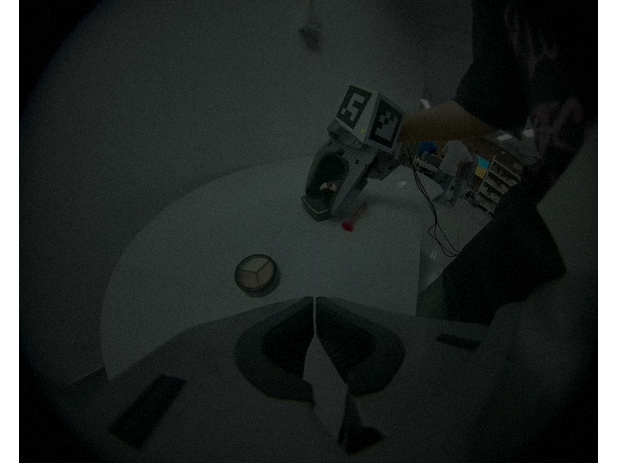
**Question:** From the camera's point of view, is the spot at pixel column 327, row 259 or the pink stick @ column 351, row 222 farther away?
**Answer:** The pink stick @ column 351, row 222 lies farther out.

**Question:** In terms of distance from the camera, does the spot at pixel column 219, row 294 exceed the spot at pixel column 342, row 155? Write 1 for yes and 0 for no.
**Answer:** 0

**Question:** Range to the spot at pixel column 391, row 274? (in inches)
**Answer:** It's 6.5 in away.

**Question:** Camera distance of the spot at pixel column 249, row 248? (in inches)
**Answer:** Somewhere near 7.4 in.

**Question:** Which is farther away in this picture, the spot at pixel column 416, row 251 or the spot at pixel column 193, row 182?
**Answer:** Probably the spot at pixel column 193, row 182.

